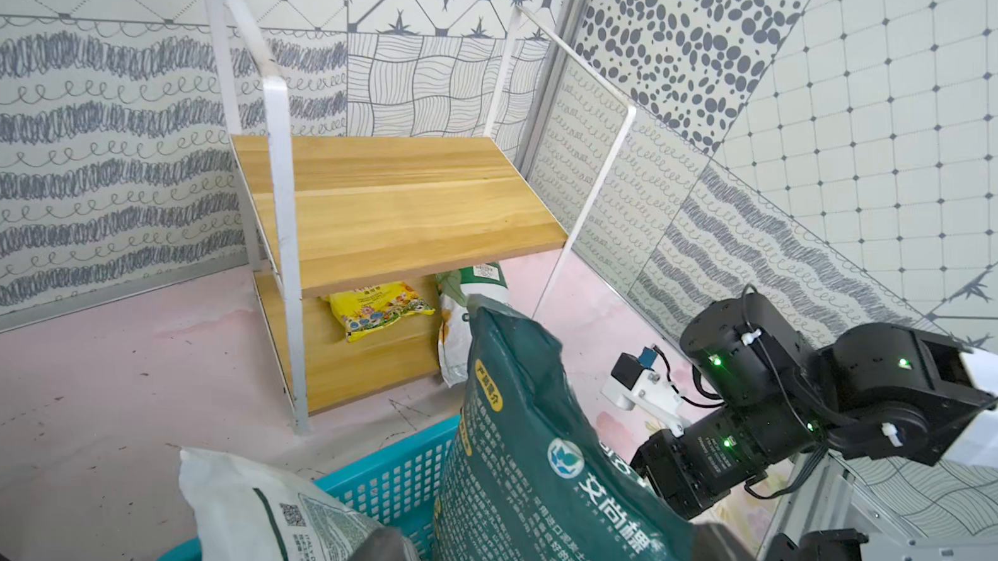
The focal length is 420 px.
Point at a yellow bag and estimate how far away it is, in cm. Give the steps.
Location: (372, 307)
Edges: (337, 319), (416, 292)
Size in pixels = √((416 - 337)² + (319 - 292)²) = 83 px
Physical size ≈ 9.6 cm
Depth = focal length · physical size / size in pixels = 420 · 9.6 / 83 = 48.6 cm
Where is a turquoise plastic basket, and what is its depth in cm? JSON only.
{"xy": [385, 486], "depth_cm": 37.5}
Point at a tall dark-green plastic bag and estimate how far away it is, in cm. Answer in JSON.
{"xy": [562, 549], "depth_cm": 18.5}
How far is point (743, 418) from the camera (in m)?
0.342
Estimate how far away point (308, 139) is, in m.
0.438
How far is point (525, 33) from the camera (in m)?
0.711
